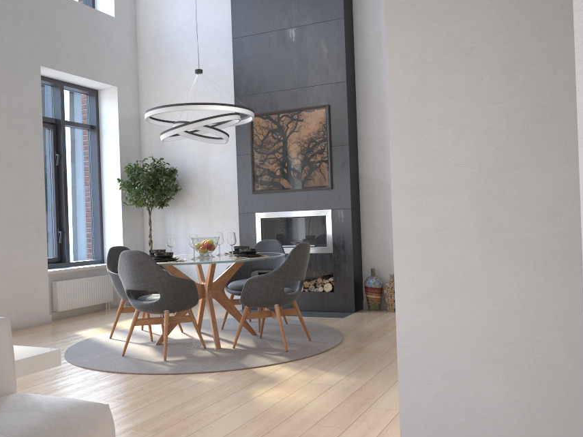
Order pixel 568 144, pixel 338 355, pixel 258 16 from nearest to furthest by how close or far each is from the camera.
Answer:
pixel 568 144, pixel 338 355, pixel 258 16

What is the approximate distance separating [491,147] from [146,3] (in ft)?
25.0

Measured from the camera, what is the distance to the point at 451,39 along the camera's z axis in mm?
2076

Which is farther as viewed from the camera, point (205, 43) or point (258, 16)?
point (205, 43)

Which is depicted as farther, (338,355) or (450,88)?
(338,355)

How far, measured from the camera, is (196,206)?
8.26m

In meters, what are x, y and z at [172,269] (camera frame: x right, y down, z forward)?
(-1.08, 0.46, 5.50)

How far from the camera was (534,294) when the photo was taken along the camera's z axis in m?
1.97

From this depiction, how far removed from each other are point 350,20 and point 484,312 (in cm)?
581

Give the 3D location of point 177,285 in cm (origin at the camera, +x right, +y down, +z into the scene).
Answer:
(-91, 54, 485)

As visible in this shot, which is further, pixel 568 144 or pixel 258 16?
pixel 258 16

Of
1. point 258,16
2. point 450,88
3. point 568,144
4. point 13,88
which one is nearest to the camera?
point 568,144

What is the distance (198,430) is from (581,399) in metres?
1.94

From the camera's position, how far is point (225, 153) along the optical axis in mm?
8055

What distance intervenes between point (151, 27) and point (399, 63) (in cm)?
714

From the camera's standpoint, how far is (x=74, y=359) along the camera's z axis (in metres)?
4.95

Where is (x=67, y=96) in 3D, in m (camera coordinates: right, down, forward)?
(-2.97, -1.62, 8.05)

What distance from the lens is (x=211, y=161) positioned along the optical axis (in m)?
8.16

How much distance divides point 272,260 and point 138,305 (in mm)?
1810

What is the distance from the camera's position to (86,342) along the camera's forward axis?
569cm

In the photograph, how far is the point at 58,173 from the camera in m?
7.81

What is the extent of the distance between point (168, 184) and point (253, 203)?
1411mm

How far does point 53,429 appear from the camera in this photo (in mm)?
2049
